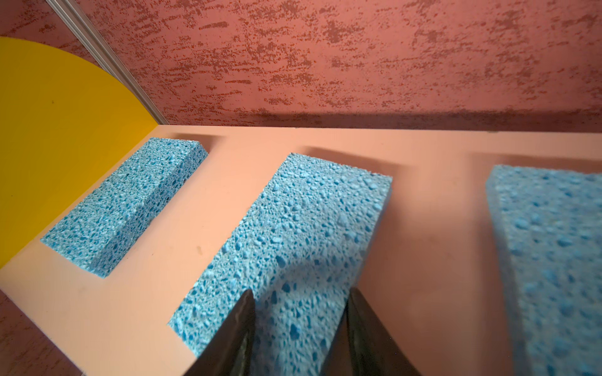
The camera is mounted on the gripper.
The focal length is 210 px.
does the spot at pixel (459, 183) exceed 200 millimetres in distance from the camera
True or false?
false
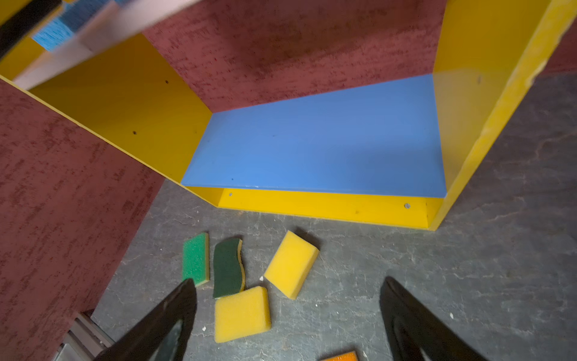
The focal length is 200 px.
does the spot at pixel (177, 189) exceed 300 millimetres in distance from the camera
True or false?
true
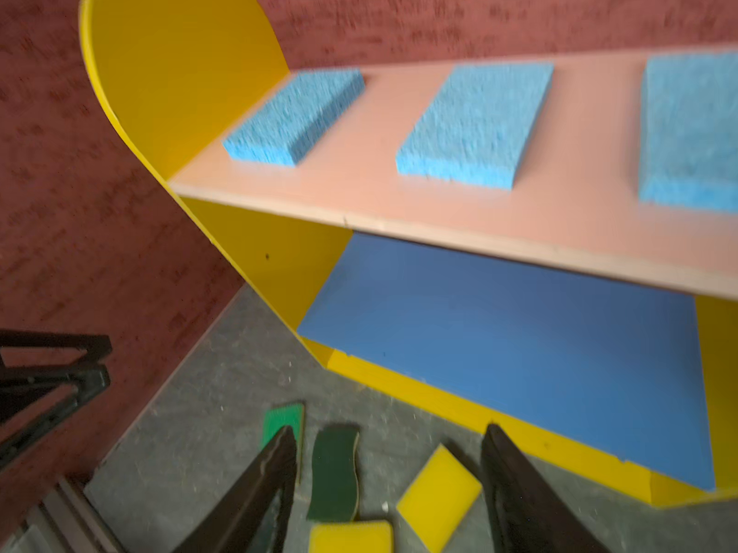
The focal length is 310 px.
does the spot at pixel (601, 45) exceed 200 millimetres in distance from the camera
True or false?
true
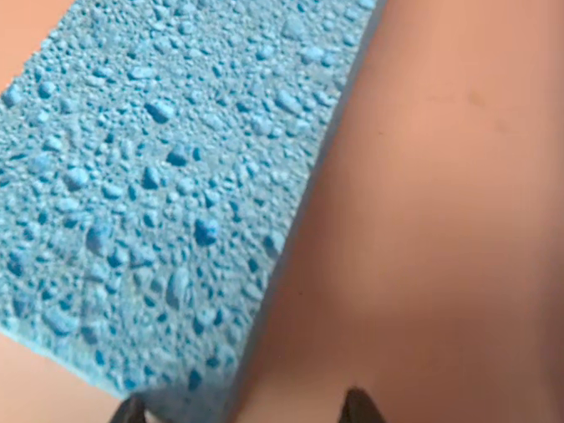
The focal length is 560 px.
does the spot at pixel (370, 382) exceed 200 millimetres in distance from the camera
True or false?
false
